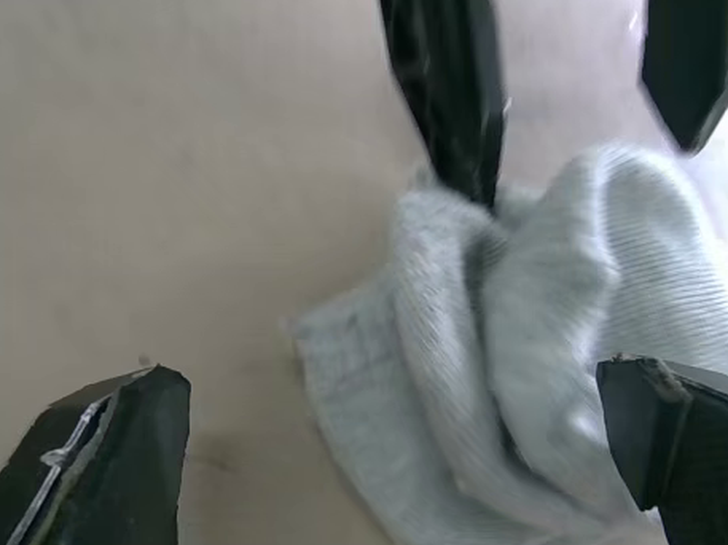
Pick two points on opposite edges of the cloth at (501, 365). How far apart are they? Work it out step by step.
Real size ≈ 8.9 cm
Edges: (331, 451), (723, 255)
Size in pixels = sqrt((723 - 331)^2 + (451 - 255)^2) = 438 px
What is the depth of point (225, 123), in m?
0.145
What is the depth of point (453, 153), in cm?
12.1
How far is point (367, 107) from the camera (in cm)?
15.9
